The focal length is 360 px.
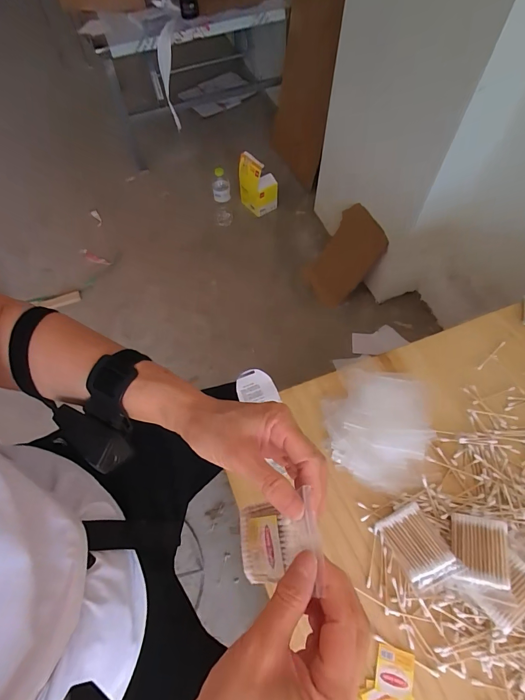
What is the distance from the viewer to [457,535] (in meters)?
0.444

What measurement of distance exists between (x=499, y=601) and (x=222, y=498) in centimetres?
65.7

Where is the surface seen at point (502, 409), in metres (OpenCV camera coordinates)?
(0.342, 0.085, 0.531)

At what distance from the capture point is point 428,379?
21.74 inches

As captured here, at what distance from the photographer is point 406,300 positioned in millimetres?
1157

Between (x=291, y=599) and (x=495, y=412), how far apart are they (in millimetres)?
448

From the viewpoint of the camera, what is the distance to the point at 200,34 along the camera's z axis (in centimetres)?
125.4

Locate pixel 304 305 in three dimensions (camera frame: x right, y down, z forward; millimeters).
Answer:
(137, -144, 1205)

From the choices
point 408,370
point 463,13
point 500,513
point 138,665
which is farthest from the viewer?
point 463,13

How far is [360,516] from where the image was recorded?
0.471 meters

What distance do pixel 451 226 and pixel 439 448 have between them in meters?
0.682

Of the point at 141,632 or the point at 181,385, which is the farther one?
the point at 141,632

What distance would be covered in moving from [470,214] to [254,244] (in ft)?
2.062

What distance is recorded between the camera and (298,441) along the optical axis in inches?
10.60

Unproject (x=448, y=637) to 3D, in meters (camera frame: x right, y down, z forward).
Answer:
(0.207, 0.321, 0.403)

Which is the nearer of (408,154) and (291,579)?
(291,579)

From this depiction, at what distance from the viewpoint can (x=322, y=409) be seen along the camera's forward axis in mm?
528

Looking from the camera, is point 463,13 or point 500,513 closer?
point 500,513

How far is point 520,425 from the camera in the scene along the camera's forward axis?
0.519 m

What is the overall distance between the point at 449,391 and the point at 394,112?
85.3 centimetres

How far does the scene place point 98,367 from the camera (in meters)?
0.301

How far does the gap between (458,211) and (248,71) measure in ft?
3.965

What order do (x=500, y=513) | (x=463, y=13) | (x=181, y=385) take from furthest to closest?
(x=463, y=13) → (x=500, y=513) → (x=181, y=385)
